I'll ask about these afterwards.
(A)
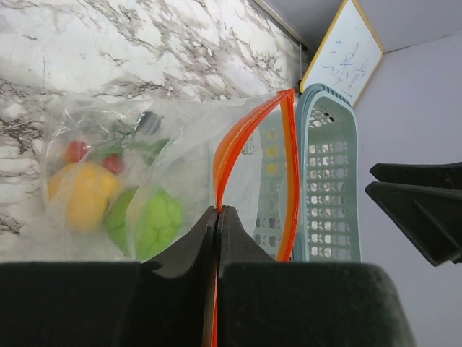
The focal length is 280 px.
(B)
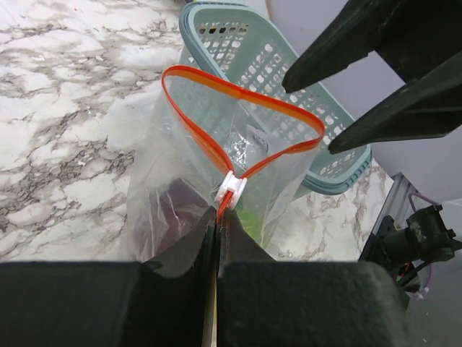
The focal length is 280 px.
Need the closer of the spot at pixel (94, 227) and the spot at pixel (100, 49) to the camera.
The spot at pixel (94, 227) is closer.
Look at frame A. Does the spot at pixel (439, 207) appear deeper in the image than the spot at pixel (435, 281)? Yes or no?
no
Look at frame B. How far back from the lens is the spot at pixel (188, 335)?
Around 2.4 inches.
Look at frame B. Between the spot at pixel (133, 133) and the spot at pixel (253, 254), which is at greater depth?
The spot at pixel (133, 133), I'd say.
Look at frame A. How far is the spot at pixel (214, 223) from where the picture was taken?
I'd estimate 4.5 inches.
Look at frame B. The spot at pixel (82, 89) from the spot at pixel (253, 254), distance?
Approximately 16.9 inches.
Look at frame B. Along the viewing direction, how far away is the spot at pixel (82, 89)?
Around 16.3 inches.
